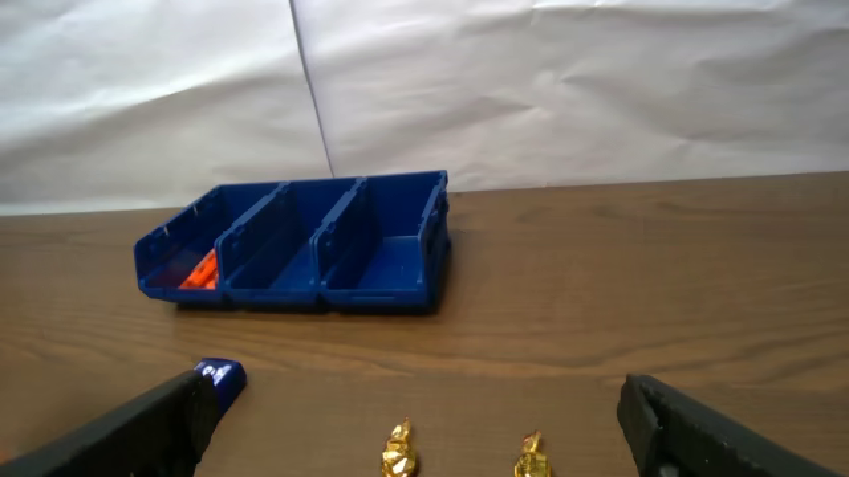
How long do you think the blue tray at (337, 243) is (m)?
0.316m
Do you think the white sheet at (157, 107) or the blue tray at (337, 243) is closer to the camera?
the blue tray
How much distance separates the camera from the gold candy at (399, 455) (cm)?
26.7cm
